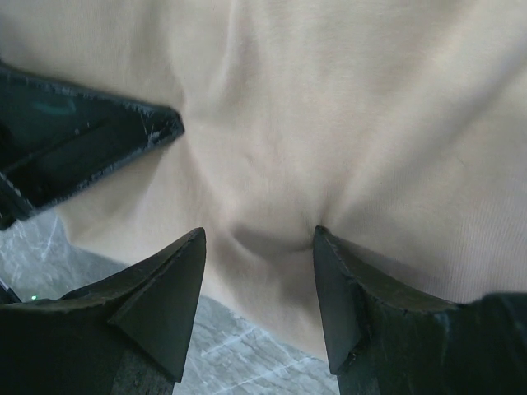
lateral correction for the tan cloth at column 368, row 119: right
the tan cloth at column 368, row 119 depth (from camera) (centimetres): 12
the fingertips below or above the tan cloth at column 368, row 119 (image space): below
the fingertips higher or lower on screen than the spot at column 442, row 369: higher
